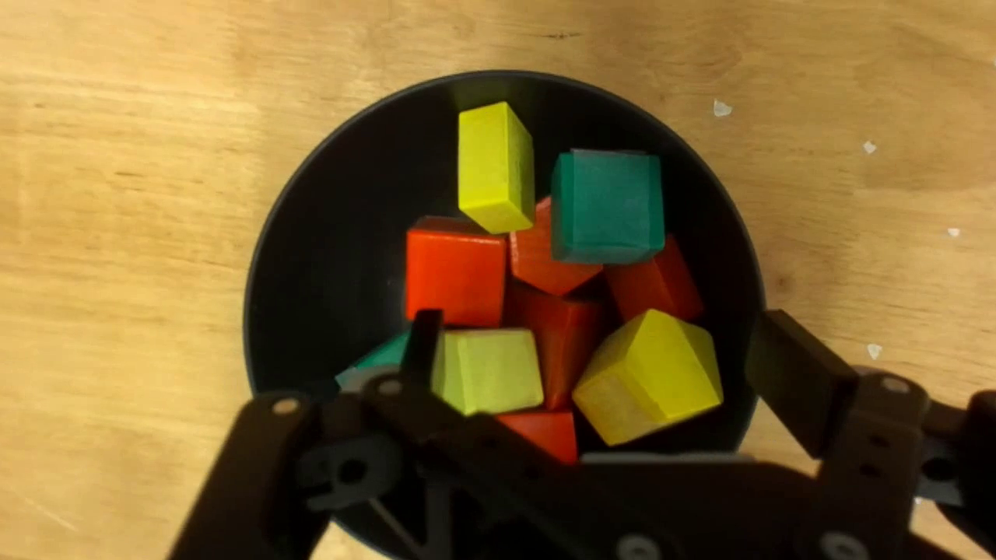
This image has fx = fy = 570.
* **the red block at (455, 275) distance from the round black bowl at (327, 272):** 5.0 centimeters
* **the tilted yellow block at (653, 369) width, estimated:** 5.4 centimeters
